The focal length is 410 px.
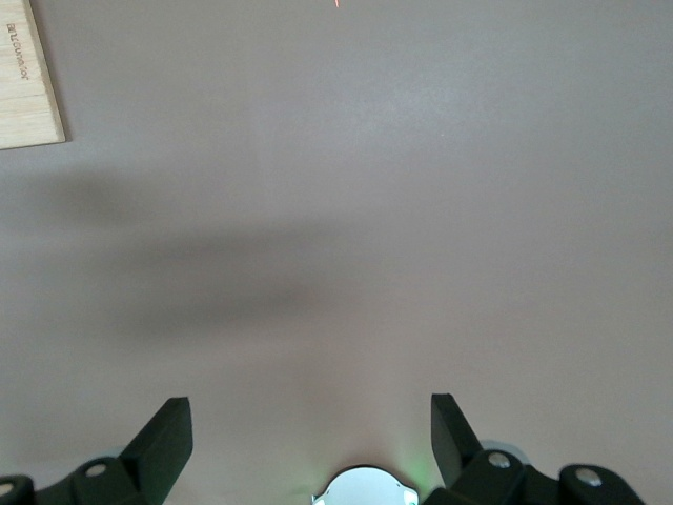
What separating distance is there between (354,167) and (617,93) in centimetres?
38.5

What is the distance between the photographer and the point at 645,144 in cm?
58.5

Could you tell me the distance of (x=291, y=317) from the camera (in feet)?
2.158

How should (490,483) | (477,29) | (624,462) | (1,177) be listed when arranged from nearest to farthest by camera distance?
(490,483)
(477,29)
(1,177)
(624,462)

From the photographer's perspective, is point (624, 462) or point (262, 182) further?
point (624, 462)

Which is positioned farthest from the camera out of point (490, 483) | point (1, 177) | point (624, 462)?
point (624, 462)

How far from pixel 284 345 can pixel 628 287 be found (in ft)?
1.826

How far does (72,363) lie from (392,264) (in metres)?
0.563

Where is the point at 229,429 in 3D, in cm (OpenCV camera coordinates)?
(-19.2, 30.8, 71.0)

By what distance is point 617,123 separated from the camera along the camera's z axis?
579 mm

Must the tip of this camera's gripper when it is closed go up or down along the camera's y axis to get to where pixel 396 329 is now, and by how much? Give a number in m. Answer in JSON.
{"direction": "down", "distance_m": 0.063}

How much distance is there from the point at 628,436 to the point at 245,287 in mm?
704

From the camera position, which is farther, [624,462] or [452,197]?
[624,462]

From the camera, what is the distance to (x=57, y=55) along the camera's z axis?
56.7 cm

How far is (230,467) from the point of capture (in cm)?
72.9

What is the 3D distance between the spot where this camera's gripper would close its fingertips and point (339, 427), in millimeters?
594

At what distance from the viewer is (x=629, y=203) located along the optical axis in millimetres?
606

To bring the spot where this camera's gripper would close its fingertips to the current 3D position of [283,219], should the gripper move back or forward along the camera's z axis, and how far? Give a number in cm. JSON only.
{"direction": "forward", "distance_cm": 45.6}

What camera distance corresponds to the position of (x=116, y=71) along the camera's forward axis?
57.2 centimetres

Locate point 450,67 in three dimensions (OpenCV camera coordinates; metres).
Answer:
(0.156, -0.260, 0.565)

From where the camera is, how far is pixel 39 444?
72.0cm

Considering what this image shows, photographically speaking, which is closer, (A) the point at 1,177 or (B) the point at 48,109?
(B) the point at 48,109

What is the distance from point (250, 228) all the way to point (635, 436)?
74.5 centimetres

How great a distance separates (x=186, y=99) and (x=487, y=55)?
0.428 m

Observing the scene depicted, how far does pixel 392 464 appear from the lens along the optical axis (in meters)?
0.722

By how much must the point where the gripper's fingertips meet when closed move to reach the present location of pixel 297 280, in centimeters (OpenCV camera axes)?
(-5.5, -1.8, 47.9)

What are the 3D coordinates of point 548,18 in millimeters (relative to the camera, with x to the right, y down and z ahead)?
(285, -321, 548)
